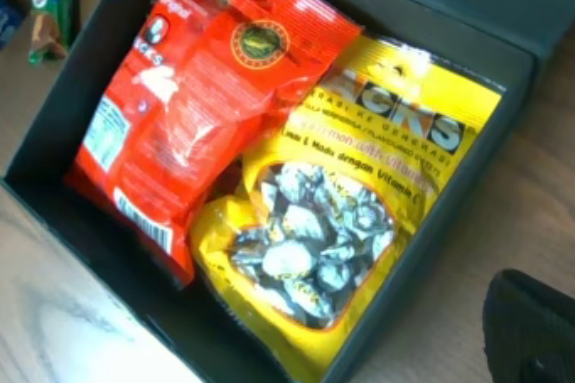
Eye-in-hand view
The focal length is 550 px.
Using screen coordinates where y increases downward, is the dy needed to move a cursor from the yellow packet at x=300, y=242 to the red KitKat packet at x=240, y=41 positive or negative?
Answer:
Negative
Sliding a ruler held flat across the picture from its top edge downward, which of the yellow packet at x=300, y=242 or the red KitKat packet at x=240, y=41 does the ruler reach first?
Answer:
The red KitKat packet
